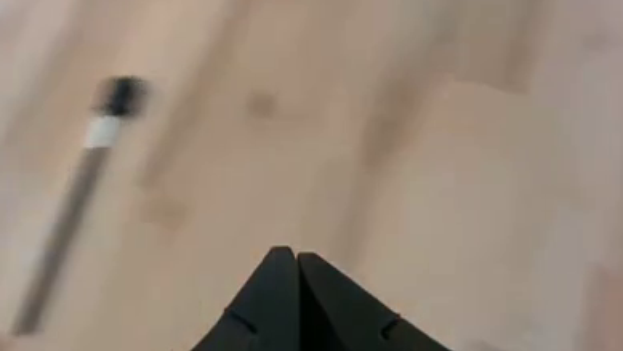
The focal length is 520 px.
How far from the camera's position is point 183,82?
29.7cm

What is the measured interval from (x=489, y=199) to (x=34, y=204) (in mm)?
235

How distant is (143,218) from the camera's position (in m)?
0.261

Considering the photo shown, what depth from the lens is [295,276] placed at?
9.0 centimetres

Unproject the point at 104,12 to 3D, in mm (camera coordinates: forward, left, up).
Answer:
(327, 136, 107)

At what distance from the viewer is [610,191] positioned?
25.1 centimetres

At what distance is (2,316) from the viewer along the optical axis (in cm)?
24.3

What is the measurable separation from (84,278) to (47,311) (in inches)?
0.94

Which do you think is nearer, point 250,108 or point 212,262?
point 212,262

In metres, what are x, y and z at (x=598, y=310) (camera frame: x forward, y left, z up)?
(0.229, -0.119, -0.056)

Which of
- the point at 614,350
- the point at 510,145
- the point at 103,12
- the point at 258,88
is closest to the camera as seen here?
the point at 614,350

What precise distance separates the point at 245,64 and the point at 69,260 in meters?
0.145

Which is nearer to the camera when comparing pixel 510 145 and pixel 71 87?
pixel 510 145

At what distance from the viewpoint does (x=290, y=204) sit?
10.21 inches

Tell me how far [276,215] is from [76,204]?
10.9cm

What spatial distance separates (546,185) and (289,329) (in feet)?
0.708

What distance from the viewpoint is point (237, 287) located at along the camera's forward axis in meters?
0.242

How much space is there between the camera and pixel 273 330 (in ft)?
0.229

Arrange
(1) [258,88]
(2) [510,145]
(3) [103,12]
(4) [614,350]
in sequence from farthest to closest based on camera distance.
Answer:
1. (3) [103,12]
2. (1) [258,88]
3. (2) [510,145]
4. (4) [614,350]

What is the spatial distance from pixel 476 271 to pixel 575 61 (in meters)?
0.127

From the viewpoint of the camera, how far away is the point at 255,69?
297 millimetres

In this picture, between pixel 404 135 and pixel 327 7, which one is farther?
pixel 327 7

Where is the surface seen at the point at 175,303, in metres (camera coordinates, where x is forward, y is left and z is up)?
(0.241, 0.065, -0.061)
